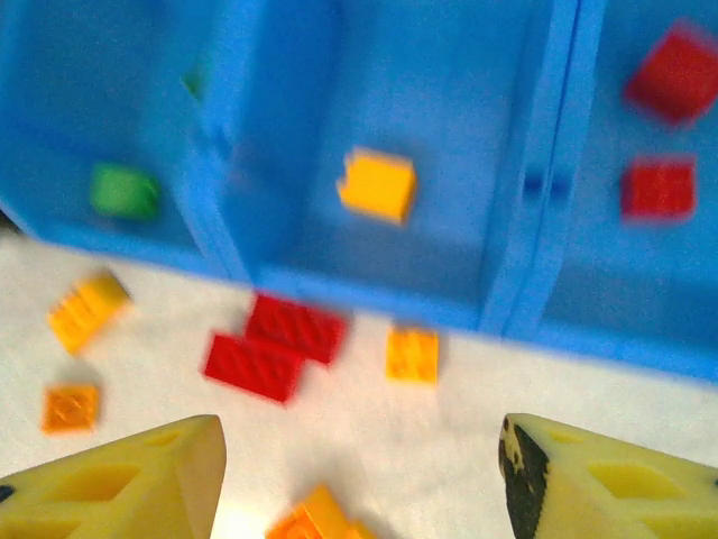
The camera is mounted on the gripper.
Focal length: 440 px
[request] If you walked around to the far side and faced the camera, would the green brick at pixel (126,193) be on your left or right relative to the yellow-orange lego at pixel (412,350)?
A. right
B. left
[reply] A.
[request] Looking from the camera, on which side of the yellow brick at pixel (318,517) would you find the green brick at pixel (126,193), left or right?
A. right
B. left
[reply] B.
